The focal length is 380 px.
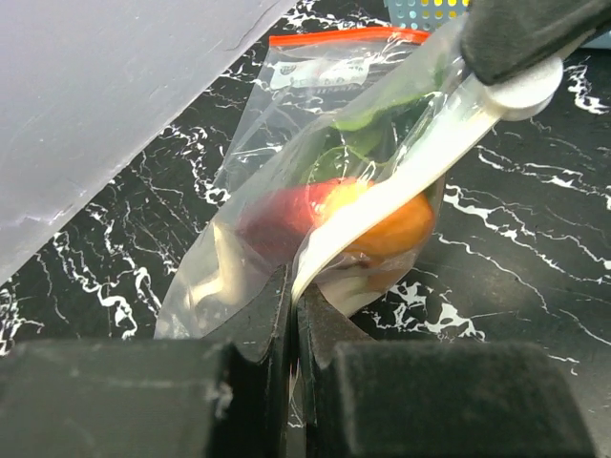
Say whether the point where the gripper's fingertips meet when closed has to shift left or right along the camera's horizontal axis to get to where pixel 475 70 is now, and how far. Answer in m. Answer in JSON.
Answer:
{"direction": "right", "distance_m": 0.040}

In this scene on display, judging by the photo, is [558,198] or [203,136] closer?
[558,198]

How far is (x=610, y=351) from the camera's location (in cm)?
25.4

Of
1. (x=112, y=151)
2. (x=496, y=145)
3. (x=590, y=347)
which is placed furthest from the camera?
(x=112, y=151)

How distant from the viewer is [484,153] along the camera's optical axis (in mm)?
356

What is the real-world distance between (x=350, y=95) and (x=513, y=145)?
190mm

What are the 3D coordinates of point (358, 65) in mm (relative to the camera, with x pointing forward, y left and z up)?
(461, -74, 206)

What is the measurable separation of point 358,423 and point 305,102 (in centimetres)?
47.6

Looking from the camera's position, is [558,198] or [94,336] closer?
[558,198]

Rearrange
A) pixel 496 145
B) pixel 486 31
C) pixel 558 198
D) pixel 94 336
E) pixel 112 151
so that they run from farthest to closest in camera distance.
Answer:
pixel 112 151
pixel 94 336
pixel 496 145
pixel 558 198
pixel 486 31

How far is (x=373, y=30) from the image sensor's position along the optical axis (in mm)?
454

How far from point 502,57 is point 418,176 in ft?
0.113

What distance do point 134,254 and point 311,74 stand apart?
318mm

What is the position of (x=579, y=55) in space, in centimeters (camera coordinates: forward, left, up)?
(37.0, -28.2, 17.6)

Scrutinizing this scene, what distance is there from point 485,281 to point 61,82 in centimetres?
51.3

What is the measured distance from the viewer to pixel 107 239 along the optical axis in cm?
47.7

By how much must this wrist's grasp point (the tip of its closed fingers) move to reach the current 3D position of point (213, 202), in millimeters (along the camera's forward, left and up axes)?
(296, 99, 53)

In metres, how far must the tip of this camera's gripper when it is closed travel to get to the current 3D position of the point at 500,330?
0.213

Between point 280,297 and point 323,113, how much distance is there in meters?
0.381

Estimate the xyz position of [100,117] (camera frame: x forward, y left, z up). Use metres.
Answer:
(0.496, 0.265, 0.152)

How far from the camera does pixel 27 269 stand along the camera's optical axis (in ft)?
1.653

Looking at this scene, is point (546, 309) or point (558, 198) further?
point (558, 198)

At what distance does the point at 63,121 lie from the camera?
47.1cm

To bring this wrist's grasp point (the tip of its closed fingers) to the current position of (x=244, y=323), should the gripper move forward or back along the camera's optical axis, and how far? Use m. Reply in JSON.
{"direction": "back", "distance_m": 0.059}

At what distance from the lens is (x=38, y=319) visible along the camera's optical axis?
45.3cm

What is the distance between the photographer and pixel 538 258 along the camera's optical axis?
0.975ft

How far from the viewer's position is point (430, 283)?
1.039 feet
